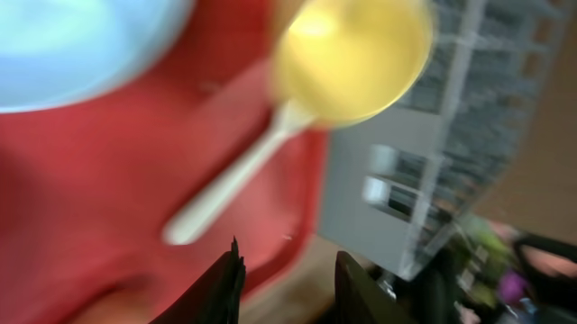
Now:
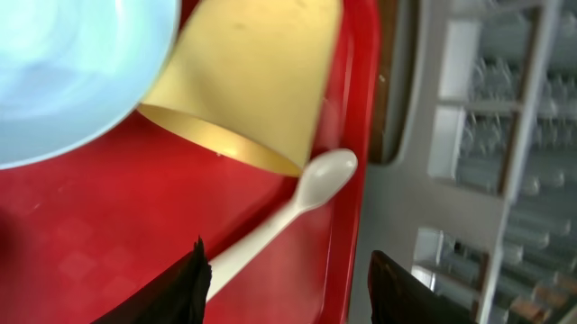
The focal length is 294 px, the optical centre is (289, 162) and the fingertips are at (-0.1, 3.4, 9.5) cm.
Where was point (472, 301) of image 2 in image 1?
[414, 197]
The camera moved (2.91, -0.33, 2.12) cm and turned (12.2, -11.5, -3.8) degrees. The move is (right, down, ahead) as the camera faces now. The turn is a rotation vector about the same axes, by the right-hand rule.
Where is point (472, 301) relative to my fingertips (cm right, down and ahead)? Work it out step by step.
Same point in image 1: (414, 197)
Lens distortion: small, but the parallax is too slight for a reliable depth
Depth: about 18.1 cm
Right of the camera: about 11.5 cm
Down from the camera: about 8.7 cm
From the fingertips = (right, down, depth) - fingertips = (11.5, 8.7, 18.1) - (-0.1, 3.4, 9.5) = (11.6, 5.3, 8.6) cm
Between the fingers? no
